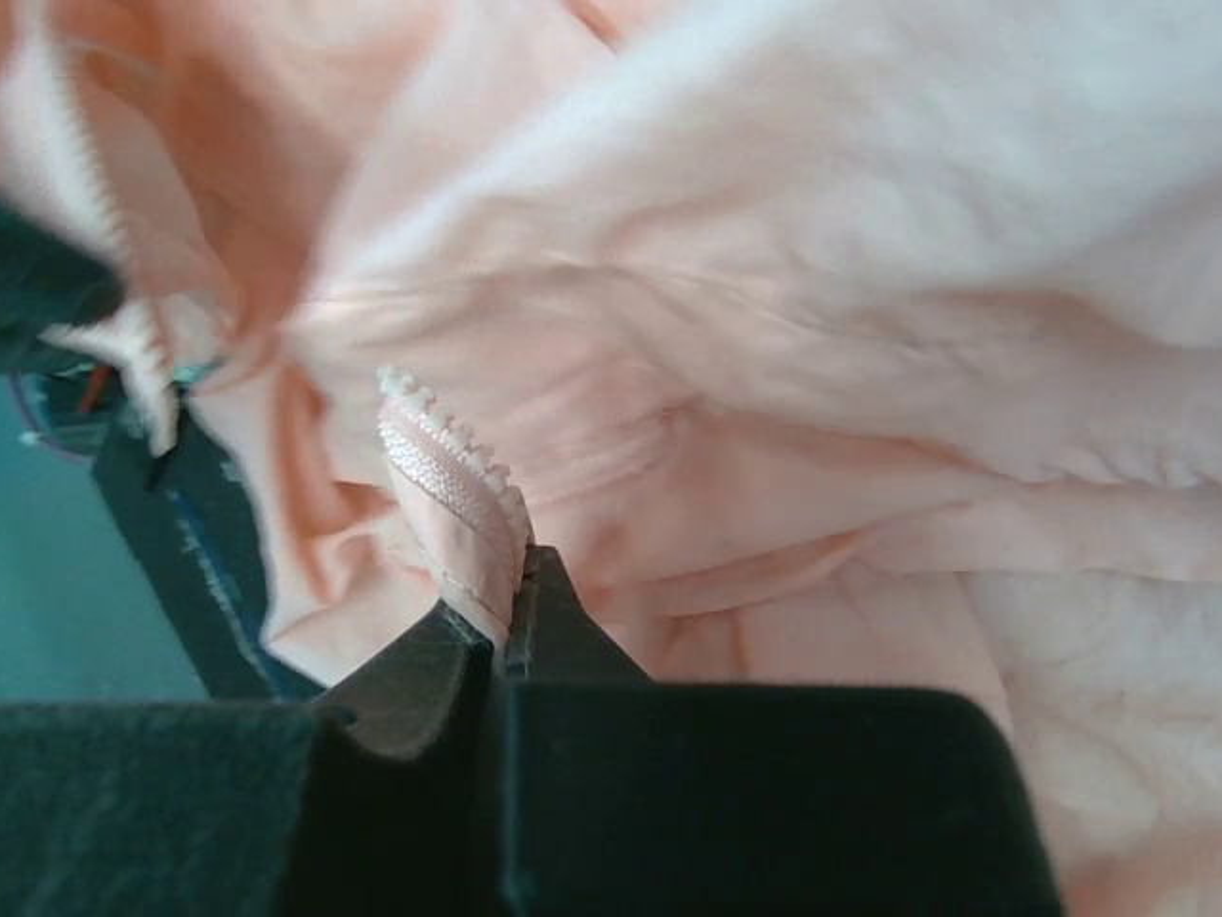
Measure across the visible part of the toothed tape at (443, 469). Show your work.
Actual size ≈ 1.5 cm
Opposite edges: (410, 524), (508, 481)
Size in the image = √((508 − 410)² + (524 − 481)²) = 107 px
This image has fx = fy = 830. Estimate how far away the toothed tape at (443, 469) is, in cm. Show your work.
Distance = focal length × actual size ÷ size in the image = 830 × 1.5 ÷ 107 = 11.6 cm
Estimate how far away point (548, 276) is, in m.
0.141
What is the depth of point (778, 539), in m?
0.179
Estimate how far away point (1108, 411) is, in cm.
11.5
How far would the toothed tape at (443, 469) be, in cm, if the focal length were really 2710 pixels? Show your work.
Distance = focal length × actual size ÷ size in the image = 2710 × 1.5 ÷ 107 = 38.0 cm
